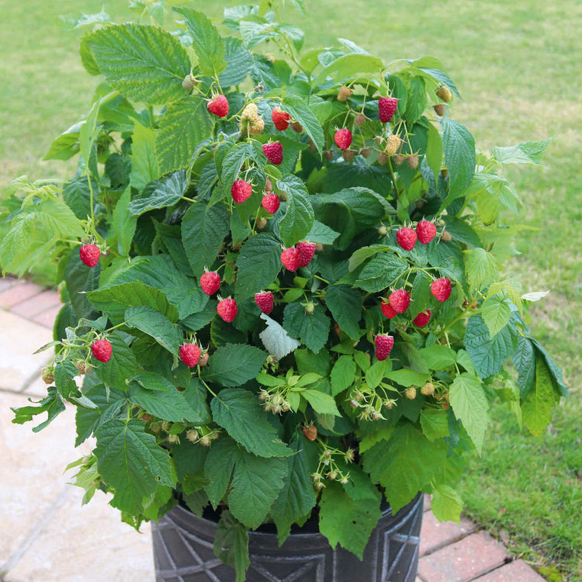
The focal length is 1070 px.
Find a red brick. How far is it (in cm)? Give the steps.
Location: (441, 532)
Opposite edges: (420, 537), (476, 525)
Size in the image = √((476 - 420)² + (537 - 525)²) = 57 px
Real size ≈ 9.4 cm
Depth = focal length · real size / size in the image = 1070 · 9.4 / 57 = 176.5 cm
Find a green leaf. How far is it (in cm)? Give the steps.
Location: (294, 490)
Opposite edges: (280, 545), (304, 438)
Size in the image = √((304 - 280)² + (545 - 438)²) = 110 px
Real size ≈ 13.3 cm
Depth = focal length · real size / size in the image = 1070 · 13.3 / 110 = 129.4 cm
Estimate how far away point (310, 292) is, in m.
1.312
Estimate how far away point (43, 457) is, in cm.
198.5
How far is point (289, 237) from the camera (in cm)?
115.5
